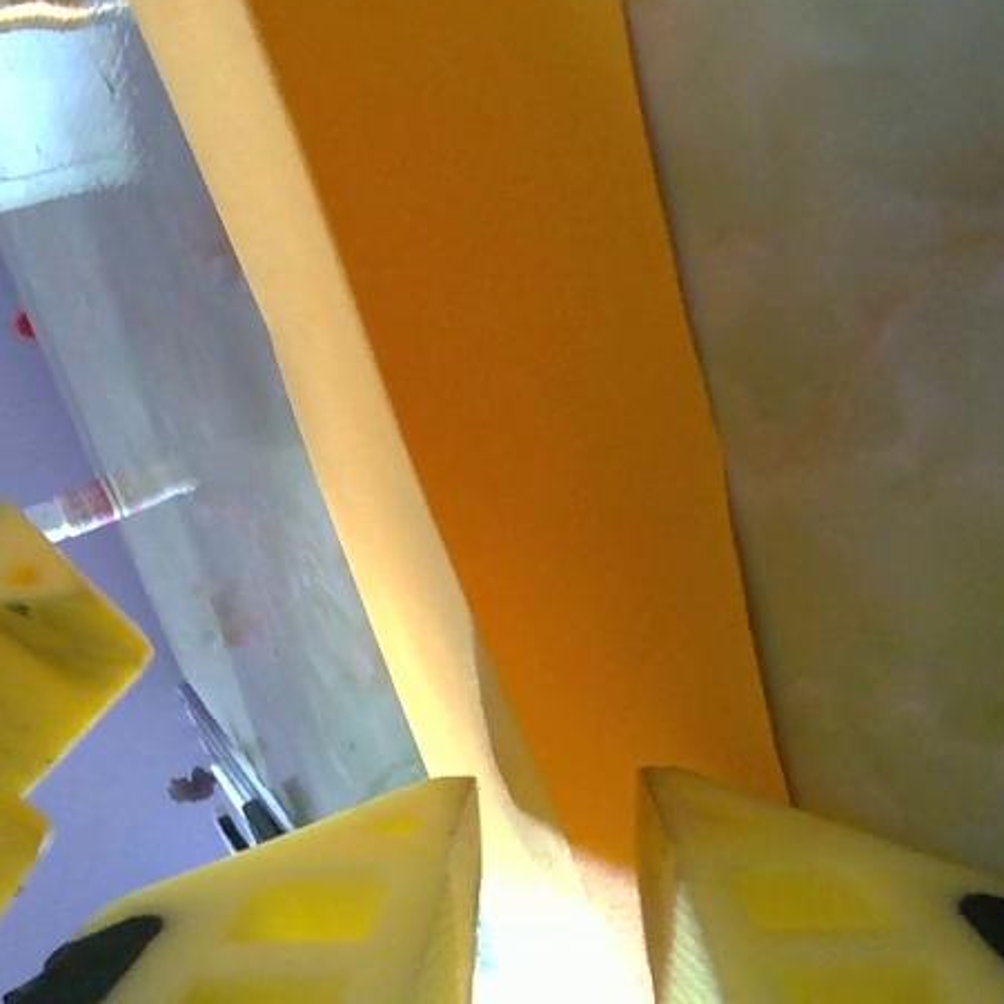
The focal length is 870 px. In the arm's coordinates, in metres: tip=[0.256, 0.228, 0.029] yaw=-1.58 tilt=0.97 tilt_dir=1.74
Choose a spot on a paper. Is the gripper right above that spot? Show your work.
Paper: pixel (490, 270)
Spot straight below the gripper: (572, 800)
Offset right in the image ~ -0.014 m
Offset up in the image ~ 0.056 m
Image right, in the arm's axes = (cos(yaw), sin(yaw)) = (cos(-1.58), sin(-1.58)) = (-0.009, -1.000)
Image up, in the arm's axes = (-sin(yaw), cos(yaw)) = (1.000, -0.009)
Move = offset right * image right + offset up * image up = -0.014 * (-0.009, -1.000) + 0.056 * (1.000, -0.009) = (0.056, 0.013) m
Target = tip + move = (0.256, 0.228) + (0.056, 0.013) = (0.312, 0.241) m
Distance to move = sqrt(0.056**2 + 0.013**2) = 0.057 m
Lined up (within 0.02 m)? 0.057 >= 0.02, so no
